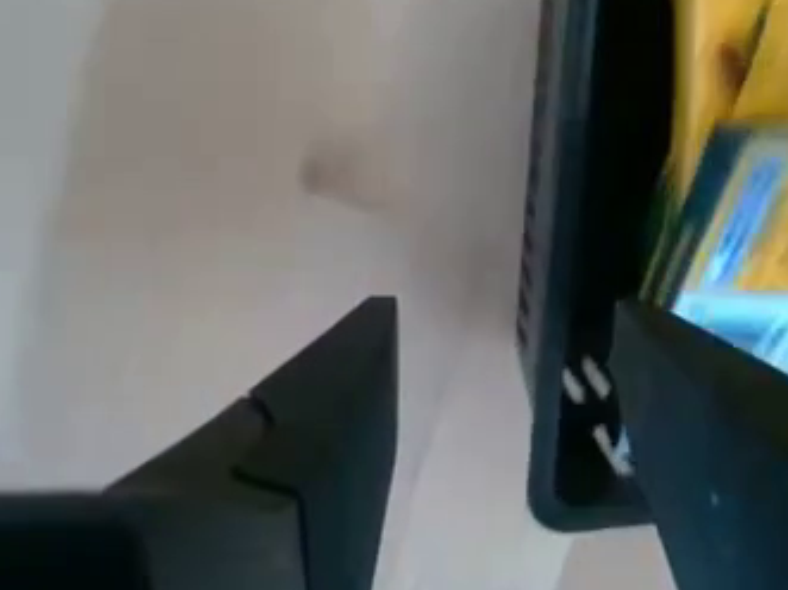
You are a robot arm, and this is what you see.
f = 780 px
Prompt: How much should the hand move in the plane normal to the approach direction to point right at the black basket near [608, 17] (centimetres)? Roughly is fine. Answer in JSON. Use signs: + is left and up.
Response: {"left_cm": -2, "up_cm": 4}

Prompt: How far in front of the end effector tip, along its axis, is the black basket near [608, 17] (centimetres)? Roughly is fine. Answer in JSON.
Response: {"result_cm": 3}

